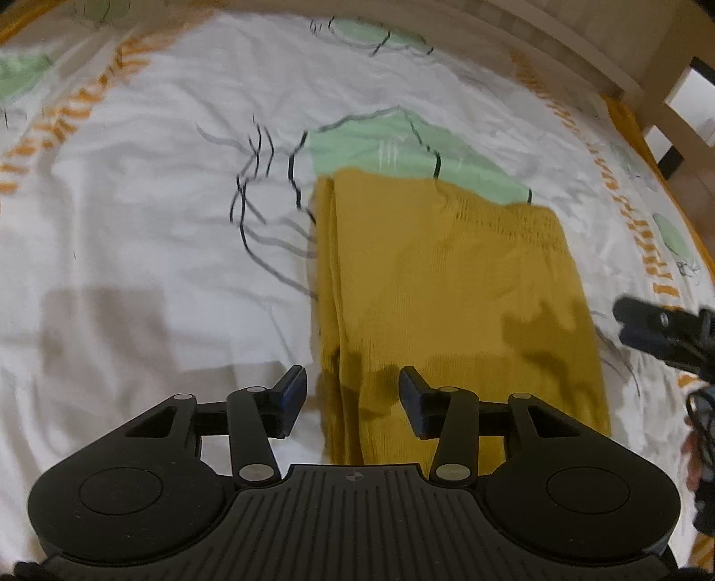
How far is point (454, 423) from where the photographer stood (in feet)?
0.27

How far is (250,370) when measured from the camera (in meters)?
0.17

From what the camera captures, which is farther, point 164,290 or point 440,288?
point 440,288

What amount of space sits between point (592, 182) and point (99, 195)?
25.35 inches

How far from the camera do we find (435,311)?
0.20 m

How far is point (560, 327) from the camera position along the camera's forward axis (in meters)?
0.21

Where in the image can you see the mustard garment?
(452, 304)

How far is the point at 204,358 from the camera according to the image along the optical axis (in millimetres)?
163

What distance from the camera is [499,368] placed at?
19.2cm

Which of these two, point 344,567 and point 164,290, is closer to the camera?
point 344,567

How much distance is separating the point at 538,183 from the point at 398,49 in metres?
0.39

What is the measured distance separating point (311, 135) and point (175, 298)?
0.22 m

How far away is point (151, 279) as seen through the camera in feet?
0.58

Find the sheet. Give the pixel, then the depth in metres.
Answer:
(157, 201), 0.208 metres

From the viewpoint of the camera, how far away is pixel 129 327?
15.7 centimetres

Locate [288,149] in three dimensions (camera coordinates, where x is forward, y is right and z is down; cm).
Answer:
(28.3, -6.1, -13.8)

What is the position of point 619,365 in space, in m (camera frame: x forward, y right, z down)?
(0.232, 0.247, 0.063)

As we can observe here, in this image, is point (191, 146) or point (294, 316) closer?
point (294, 316)

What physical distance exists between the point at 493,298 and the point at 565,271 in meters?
0.08
